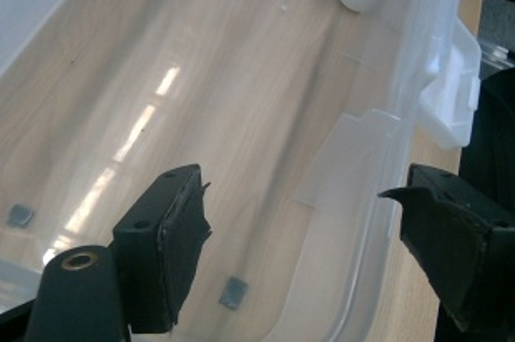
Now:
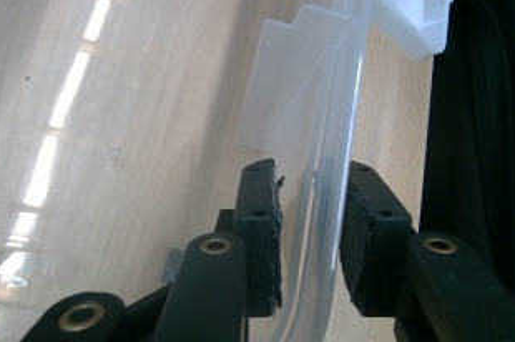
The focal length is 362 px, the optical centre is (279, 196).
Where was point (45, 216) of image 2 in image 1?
hidden
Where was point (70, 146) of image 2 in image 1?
hidden
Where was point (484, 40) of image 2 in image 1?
[507, 138]
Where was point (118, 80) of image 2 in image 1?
[207, 139]
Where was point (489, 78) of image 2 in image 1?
[510, 170]
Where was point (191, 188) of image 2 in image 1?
[252, 230]
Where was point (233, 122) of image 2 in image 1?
[291, 181]
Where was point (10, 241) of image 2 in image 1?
hidden
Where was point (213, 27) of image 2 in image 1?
[284, 107]
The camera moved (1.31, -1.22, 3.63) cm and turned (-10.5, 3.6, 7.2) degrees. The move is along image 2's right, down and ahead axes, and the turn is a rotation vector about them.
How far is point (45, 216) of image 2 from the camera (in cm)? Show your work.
Same point in image 1: hidden, so can't triangulate
Depth: about 15.6 cm
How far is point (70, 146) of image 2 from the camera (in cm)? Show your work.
Same point in image 1: hidden, so can't triangulate
Depth: about 16.3 cm
